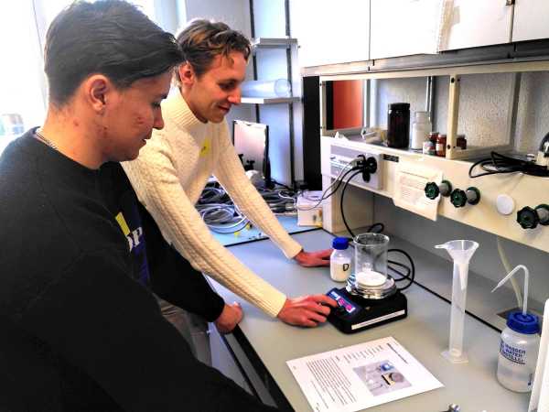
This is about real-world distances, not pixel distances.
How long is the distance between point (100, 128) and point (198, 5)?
249 centimetres

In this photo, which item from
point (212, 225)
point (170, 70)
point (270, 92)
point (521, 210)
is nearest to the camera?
point (170, 70)

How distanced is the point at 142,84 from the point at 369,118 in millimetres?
1266

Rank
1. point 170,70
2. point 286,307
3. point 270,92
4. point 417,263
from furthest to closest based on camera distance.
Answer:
point 270,92 > point 417,263 > point 286,307 > point 170,70

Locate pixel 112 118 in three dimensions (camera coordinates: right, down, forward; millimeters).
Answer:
(-264, -142, 717)

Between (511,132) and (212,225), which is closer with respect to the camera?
(511,132)

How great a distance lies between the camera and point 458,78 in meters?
1.08

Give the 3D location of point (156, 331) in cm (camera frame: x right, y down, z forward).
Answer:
(-18, 20, 68)

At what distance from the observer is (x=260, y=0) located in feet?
9.08

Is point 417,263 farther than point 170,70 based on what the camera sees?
Yes

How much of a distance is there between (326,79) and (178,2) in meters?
1.92

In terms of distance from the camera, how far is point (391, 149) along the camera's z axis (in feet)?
4.50

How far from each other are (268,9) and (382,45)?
5.47 feet

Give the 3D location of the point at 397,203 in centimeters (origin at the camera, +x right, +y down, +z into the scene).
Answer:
(38, -1, 137)

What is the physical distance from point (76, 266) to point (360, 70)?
3.34 feet

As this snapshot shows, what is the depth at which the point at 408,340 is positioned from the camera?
108 cm

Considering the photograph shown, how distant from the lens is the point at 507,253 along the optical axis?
1288mm

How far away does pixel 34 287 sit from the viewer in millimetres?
617

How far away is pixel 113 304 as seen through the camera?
0.65 metres

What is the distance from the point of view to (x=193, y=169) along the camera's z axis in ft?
4.74

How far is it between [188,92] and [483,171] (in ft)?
2.76

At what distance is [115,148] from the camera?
2.49 feet

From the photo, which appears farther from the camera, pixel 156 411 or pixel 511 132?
pixel 511 132
